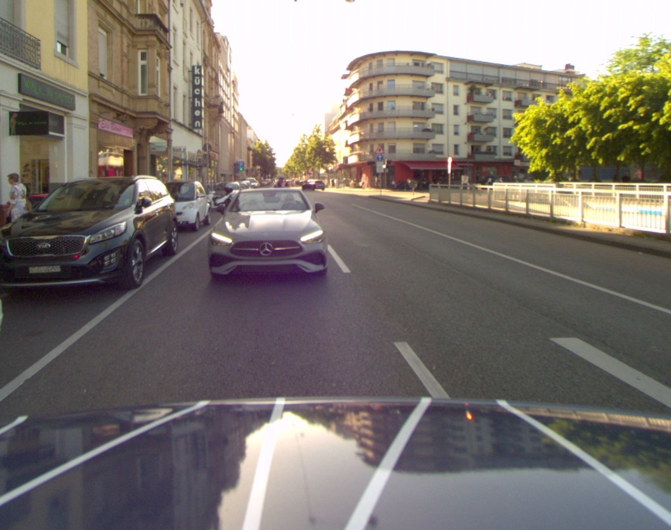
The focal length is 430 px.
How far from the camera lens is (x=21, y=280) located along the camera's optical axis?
16.2 feet

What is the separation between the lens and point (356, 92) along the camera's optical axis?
63215mm

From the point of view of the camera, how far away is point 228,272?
620 cm

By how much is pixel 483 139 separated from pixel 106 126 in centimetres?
5710

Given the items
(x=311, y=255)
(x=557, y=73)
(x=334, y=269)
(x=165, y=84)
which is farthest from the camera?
(x=557, y=73)

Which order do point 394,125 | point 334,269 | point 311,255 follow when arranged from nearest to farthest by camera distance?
point 311,255
point 334,269
point 394,125

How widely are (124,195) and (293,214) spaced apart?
3.26 m

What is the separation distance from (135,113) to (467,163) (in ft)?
170

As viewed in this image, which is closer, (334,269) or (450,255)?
(334,269)

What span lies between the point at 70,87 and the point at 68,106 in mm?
682

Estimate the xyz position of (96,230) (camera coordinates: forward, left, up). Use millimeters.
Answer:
(5549, 3281, 443)

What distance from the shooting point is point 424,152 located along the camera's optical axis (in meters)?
56.8

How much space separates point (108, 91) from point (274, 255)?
13.2m

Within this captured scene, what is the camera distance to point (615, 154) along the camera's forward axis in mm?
26405

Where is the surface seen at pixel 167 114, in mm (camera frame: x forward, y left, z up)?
(19770, 8429, 7394)

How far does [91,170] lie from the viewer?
45.7 ft

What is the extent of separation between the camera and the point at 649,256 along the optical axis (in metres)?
9.87

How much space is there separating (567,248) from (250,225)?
784 centimetres

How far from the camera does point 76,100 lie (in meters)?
12.6

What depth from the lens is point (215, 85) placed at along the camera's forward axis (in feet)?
137

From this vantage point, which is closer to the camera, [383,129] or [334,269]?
[334,269]

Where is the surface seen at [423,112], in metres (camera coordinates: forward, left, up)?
(55.63, -11.43, 19.90)
